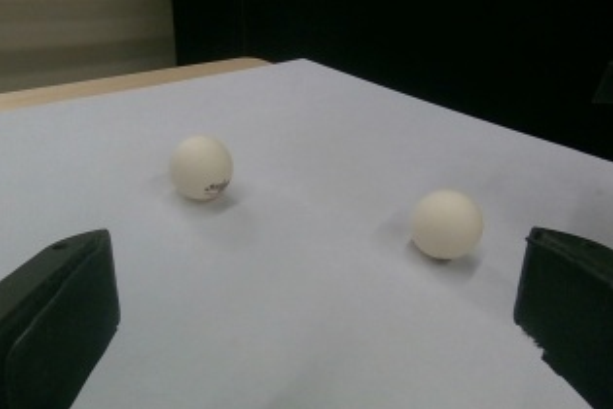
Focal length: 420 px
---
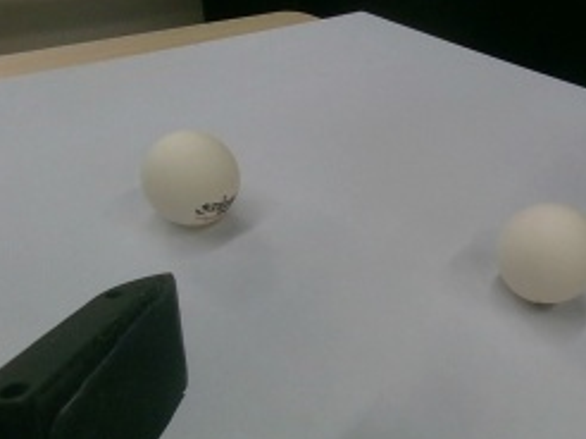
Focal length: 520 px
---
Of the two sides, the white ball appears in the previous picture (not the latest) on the left.
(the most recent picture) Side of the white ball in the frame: left.
